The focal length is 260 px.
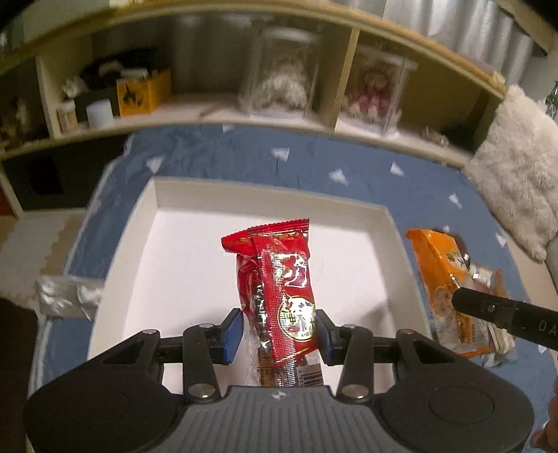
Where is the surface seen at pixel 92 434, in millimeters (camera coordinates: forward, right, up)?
(35, -40, -39)

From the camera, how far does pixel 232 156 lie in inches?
16.12

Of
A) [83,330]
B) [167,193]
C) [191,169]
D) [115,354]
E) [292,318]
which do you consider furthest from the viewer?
[191,169]

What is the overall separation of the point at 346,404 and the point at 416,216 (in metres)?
0.441

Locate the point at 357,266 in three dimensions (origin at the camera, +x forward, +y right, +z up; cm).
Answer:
(33.0, 10.3, -1.5)

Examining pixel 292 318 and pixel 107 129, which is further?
pixel 107 129

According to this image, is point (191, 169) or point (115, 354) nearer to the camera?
point (115, 354)

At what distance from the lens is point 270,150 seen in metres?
0.437

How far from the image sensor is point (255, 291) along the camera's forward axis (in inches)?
5.34

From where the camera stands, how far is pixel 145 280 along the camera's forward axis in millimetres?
259

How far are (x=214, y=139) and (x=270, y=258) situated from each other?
380 mm

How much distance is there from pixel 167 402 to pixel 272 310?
8.2 centimetres

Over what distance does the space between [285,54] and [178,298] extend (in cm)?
51.3

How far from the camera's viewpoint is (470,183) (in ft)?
1.733

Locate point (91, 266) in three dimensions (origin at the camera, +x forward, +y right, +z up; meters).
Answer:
(0.256, -0.225, -0.014)

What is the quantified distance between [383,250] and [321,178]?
0.161 m

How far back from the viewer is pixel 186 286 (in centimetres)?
26.6

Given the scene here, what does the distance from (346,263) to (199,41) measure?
72.9cm

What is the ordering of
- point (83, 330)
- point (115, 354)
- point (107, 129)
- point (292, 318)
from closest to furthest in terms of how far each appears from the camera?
point (115, 354) → point (292, 318) → point (83, 330) → point (107, 129)

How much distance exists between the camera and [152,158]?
38.4 centimetres

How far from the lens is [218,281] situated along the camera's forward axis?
27.8 centimetres

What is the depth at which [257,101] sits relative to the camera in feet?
1.616
